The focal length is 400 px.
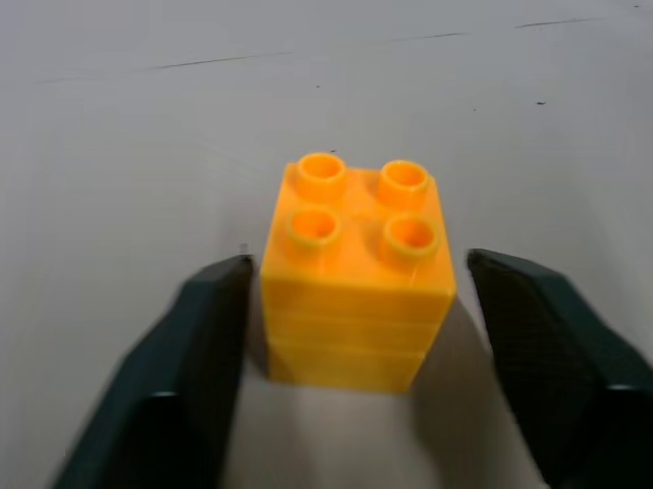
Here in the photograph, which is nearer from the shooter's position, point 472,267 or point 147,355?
point 147,355

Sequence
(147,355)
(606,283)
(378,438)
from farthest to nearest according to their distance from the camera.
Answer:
(606,283) → (378,438) → (147,355)

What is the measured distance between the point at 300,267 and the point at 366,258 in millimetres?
12

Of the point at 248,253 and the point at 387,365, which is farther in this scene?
the point at 248,253

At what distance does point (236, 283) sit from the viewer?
0.082 m

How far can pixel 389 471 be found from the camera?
0.079 metres

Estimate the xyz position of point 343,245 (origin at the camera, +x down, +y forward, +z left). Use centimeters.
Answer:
(0.0, 7.3, -0.3)

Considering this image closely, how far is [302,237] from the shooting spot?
0.226 feet

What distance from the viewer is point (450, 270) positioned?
71 millimetres

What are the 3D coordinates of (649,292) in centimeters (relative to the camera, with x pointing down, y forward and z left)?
(1.2, 10.6, -8.6)

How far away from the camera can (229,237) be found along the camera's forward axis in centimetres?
11.1

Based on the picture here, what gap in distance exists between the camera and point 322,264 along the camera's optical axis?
0.070 meters

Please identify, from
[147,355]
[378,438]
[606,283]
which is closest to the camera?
[147,355]

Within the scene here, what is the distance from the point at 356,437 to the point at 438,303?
35 millimetres

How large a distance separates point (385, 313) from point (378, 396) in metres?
0.027

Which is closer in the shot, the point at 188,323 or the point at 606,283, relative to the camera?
the point at 188,323

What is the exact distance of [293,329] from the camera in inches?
3.01

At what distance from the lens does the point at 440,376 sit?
0.301 feet

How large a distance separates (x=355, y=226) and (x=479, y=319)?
0.045m

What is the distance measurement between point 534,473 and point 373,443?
0.103ft

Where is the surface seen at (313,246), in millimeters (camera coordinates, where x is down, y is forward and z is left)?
(0, 68, 2)

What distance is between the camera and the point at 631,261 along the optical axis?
0.113m

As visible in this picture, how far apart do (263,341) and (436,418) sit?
0.137ft
